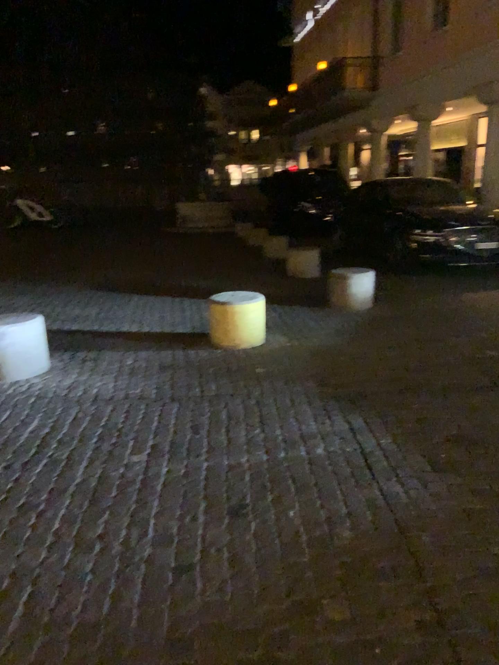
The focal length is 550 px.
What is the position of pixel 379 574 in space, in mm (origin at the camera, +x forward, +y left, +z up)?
(2020, -479, -911)

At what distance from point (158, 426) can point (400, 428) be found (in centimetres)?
142

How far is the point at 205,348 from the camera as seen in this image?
4.82 metres

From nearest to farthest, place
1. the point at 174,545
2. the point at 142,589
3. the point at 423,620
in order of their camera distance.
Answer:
1. the point at 423,620
2. the point at 142,589
3. the point at 174,545

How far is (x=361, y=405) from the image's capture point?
3.57 metres

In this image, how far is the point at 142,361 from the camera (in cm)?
452

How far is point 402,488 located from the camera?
2.56 meters

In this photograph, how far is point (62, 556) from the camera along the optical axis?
2143mm

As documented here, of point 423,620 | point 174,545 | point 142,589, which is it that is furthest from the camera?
point 174,545

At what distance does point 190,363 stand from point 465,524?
2.62 m

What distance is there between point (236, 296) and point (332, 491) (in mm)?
2675

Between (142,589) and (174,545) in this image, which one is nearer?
(142,589)

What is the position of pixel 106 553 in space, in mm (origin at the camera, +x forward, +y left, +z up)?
(2152, 553, -890)

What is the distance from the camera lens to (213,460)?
9.47ft

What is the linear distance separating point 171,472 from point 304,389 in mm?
1397

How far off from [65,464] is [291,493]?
1.18 m

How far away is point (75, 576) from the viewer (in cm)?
203

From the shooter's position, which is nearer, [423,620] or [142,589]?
[423,620]

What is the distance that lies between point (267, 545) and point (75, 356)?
118 inches

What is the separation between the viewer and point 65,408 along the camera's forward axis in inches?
142

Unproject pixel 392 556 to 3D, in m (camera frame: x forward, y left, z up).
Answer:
(2.11, -0.55, -0.88)

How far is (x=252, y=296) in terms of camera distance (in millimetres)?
4980
